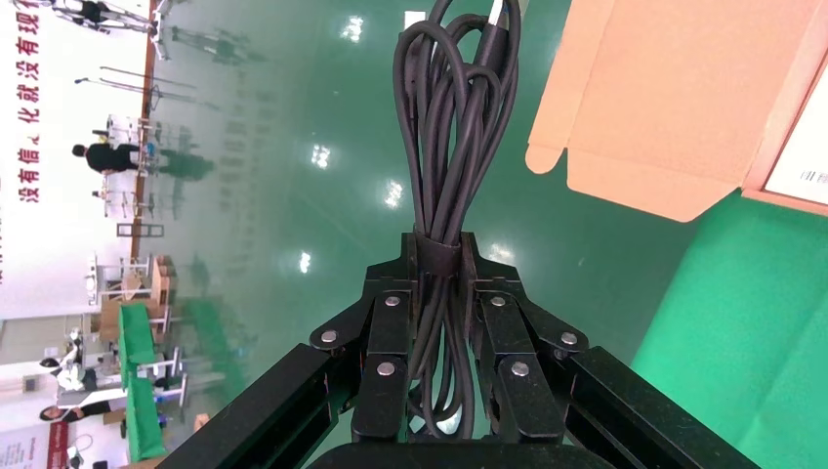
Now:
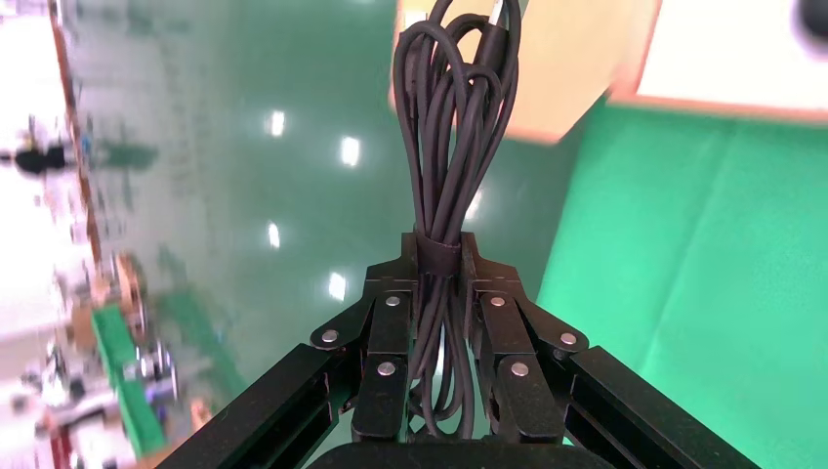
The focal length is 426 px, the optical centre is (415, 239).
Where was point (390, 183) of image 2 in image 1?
[491, 233]
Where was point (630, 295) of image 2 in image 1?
[734, 372]
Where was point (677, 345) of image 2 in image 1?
[781, 427]
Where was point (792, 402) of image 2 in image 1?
out of view
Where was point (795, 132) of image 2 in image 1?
out of view
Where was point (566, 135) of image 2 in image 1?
[689, 222]
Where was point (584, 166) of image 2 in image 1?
[700, 247]
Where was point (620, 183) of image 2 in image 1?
[736, 267]
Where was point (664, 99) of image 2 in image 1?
[791, 201]
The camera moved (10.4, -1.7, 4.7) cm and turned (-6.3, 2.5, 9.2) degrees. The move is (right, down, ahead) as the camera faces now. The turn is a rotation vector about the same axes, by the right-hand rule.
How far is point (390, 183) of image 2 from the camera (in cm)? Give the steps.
Same point in image 1: (491, 233)
Lens distortion: small
Corrected for the turn = (491, 233) rotated by (6.3, -2.5, -9.2) degrees = (467, 176)
Disparity in x = 467 − 390 = 77 px
Pixels from centre = 467 − 415 = 52 px
Depth = (focal length × move right − pixels from centre × move ahead) ÷ disparity = (426 × 10.4 − 52 × 4.7) ÷ 77 = (4430.4 − 244.4) ÷ 77 = 4186 ÷ 77 = 54.4 cm
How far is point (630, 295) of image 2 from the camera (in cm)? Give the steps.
Same point in image 1: (734, 372)
Lens distortion: small
Corrected for the turn = (734, 372) rotated by (6.3, -2.5, -9.2) degrees = (712, 271)
Disparity in x = 712 − 630 = 82 px
Pixels from centre = 712 − 415 = 297 px
Depth = (focal length × move right − pixels from centre × move ahead) ÷ disparity = (426 × 10.4 − 297 × 4.7) ÷ 82 = (4430.4 − 1395.9) ÷ 82 = 3034.5 ÷ 82 = 37.0 cm
